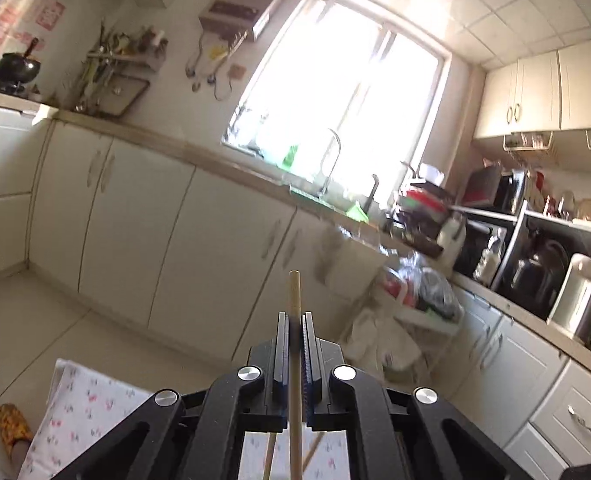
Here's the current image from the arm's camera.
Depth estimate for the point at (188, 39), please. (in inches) about 44.7 in
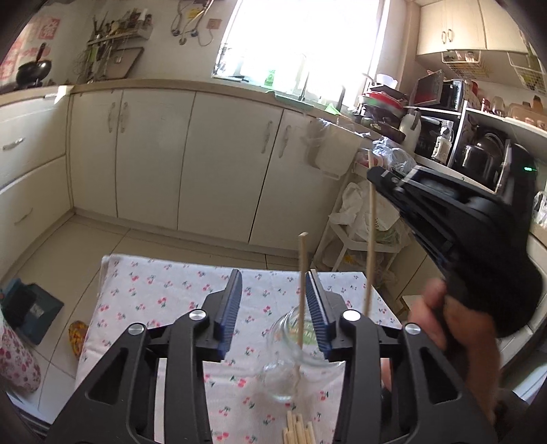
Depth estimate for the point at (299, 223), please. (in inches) about 40.3 in
